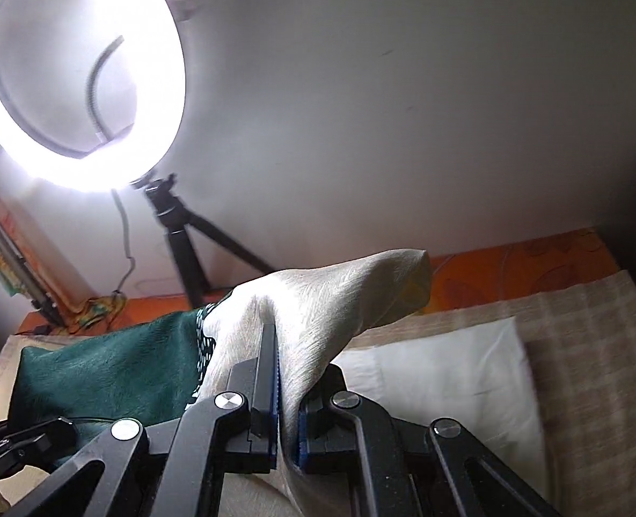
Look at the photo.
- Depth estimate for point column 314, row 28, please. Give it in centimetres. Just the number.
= 22.8
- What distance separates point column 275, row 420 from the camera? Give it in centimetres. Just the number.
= 7.4
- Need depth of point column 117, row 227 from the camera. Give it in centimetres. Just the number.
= 40.6
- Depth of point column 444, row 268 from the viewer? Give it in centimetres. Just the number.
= 35.7
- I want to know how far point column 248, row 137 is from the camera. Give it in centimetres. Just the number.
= 30.5
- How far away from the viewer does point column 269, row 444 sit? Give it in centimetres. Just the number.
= 6.8
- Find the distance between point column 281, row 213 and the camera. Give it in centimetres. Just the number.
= 36.5
